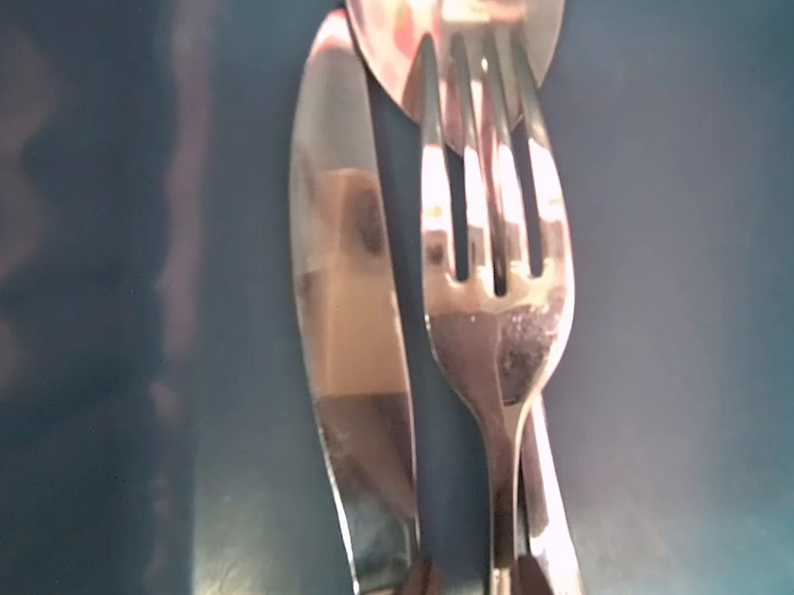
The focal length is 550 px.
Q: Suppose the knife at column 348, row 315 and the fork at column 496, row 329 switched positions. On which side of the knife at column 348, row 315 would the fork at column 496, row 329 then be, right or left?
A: left
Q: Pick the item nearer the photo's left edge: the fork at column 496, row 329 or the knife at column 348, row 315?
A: the knife
